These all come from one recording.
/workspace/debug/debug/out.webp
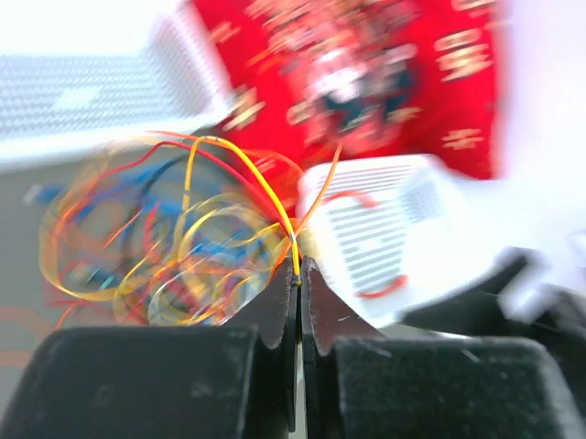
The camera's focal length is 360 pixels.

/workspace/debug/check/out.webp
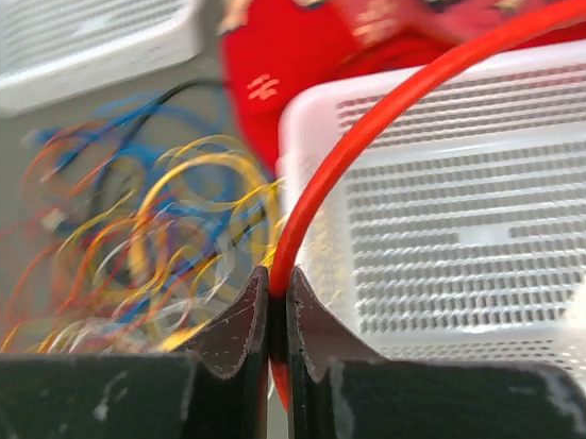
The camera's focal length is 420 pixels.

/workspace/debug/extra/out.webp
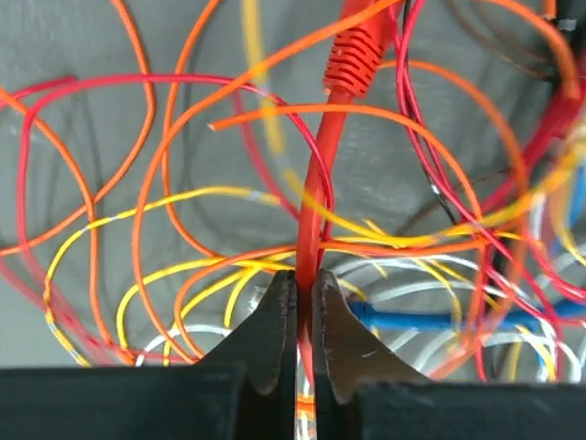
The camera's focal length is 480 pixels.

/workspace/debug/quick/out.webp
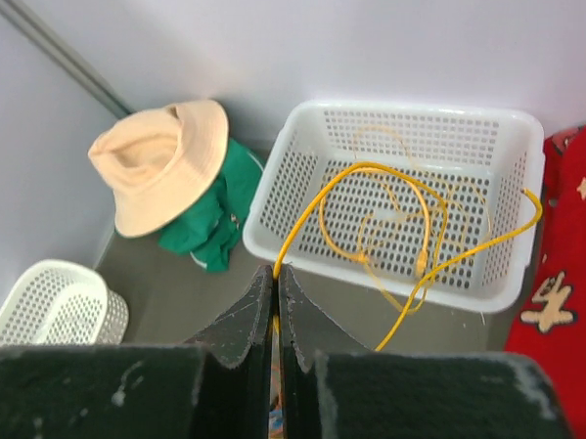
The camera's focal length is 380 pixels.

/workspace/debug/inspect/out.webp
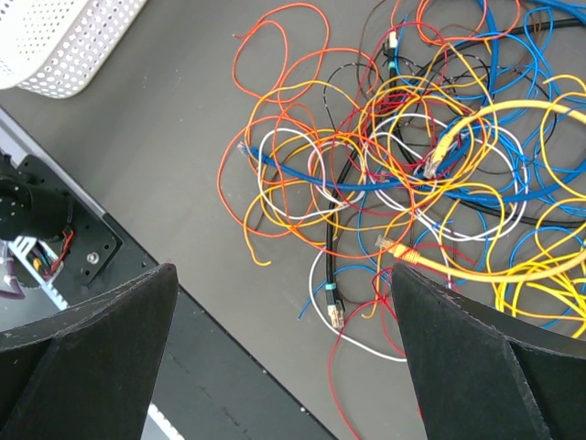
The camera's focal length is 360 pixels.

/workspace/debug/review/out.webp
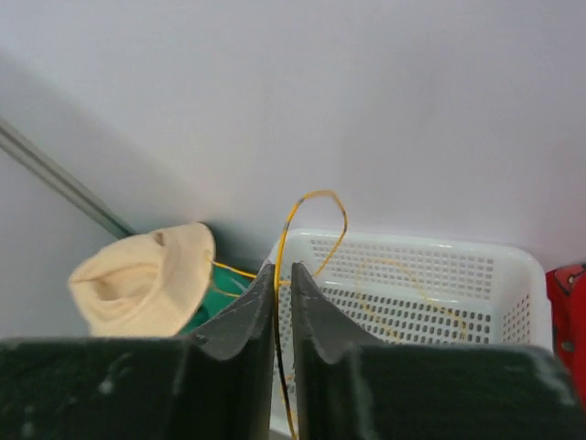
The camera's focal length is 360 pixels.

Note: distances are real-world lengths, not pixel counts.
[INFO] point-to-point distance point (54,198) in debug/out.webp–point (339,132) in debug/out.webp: 0.467 meters
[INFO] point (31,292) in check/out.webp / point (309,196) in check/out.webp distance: 0.505 meters
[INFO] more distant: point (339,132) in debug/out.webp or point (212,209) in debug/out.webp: Point (339,132) in debug/out.webp
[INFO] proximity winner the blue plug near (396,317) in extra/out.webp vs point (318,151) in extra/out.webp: Point (318,151) in extra/out.webp
